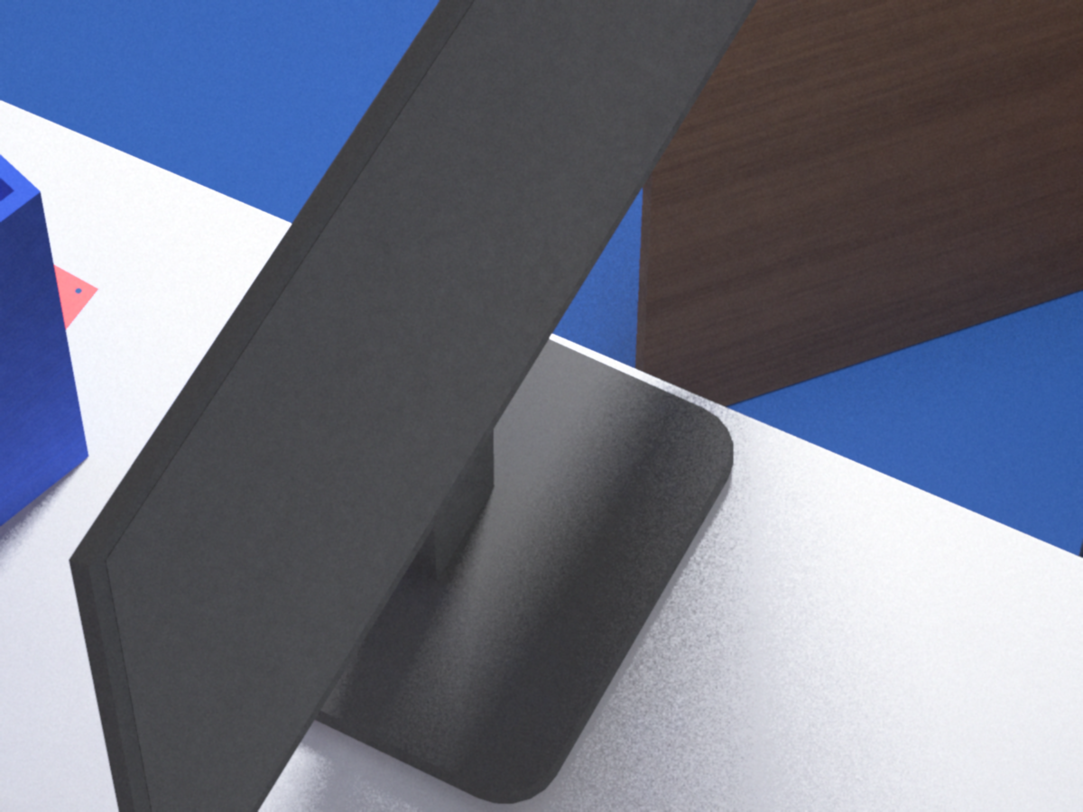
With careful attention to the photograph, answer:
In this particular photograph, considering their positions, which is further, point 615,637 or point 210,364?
point 615,637

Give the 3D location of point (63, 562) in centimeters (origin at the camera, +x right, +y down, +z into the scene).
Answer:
(-21.6, 7.1, 189.1)

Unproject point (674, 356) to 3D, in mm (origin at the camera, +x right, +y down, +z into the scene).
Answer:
(88, -32, 2756)

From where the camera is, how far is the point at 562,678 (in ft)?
6.07

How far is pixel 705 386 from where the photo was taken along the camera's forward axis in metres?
2.81

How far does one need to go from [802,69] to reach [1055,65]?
19.6 centimetres

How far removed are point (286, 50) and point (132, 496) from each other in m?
1.60

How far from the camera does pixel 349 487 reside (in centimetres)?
164.6

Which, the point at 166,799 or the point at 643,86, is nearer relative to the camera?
the point at 166,799

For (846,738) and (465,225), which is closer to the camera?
(465,225)

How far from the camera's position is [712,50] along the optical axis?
1.89m

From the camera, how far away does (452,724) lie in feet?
6.03

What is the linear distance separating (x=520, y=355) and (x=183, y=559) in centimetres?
34.5

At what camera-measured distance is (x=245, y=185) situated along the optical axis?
2933mm

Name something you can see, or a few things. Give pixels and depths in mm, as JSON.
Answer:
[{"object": "monitor", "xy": [403, 444], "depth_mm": 1692}]

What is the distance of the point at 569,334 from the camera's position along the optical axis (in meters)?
2.87

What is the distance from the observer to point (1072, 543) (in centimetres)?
278.9

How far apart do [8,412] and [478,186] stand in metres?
0.30
